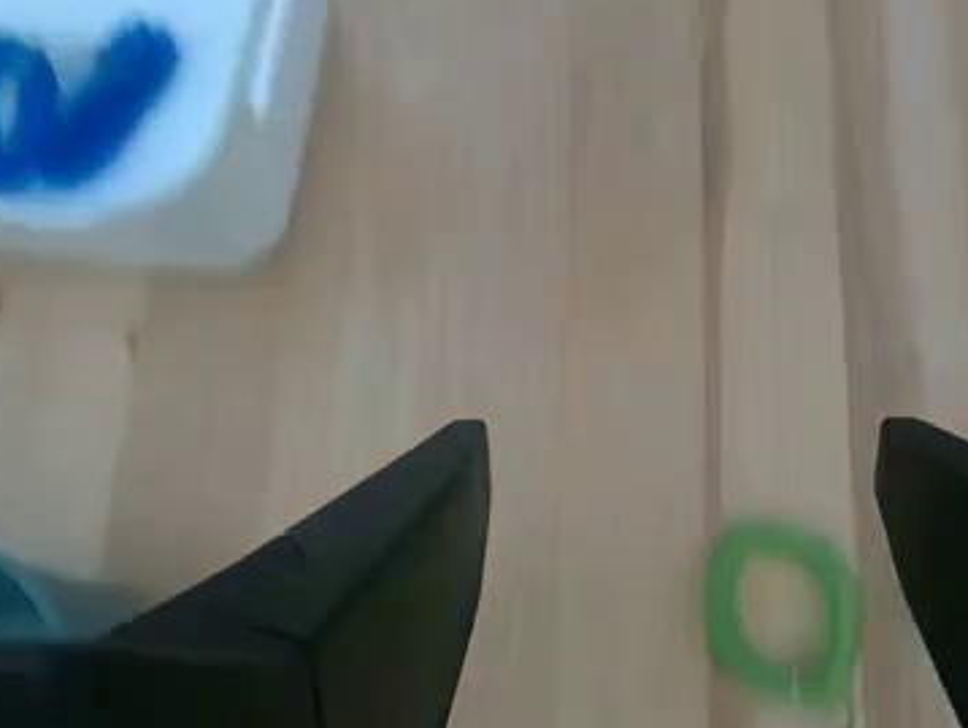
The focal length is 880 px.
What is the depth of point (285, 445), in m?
0.27
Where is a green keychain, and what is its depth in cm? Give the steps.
Location: (812, 683)
Opposite edges: (782, 523), (782, 699)
Size in pixels = 699 - 523 = 176 px
Real size ≈ 4.9 cm
Distance = focal length × real size / size in pixels = 880 × 4.9 / 176 = 24.5 cm
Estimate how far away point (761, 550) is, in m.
0.26
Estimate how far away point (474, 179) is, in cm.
29.8
